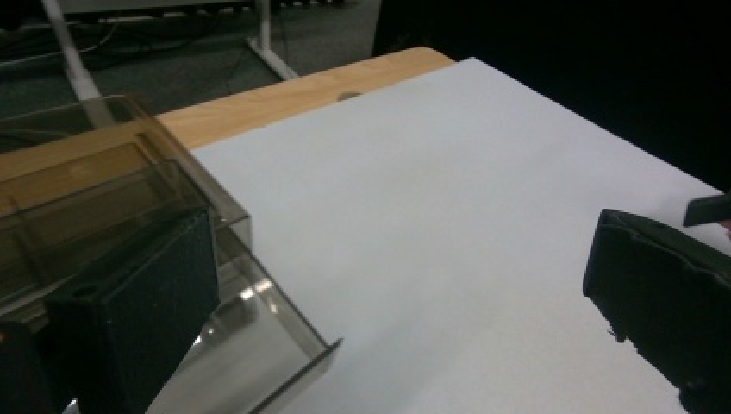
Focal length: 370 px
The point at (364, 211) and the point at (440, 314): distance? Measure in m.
approximately 0.112 m
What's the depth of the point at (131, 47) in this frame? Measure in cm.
approximately 158.0 cm
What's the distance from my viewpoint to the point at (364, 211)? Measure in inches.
approximately 13.3 in
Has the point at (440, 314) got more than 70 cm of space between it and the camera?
no
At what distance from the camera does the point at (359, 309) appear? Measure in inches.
approximately 10.5 in
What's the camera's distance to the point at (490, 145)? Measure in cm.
approximately 44.2 cm
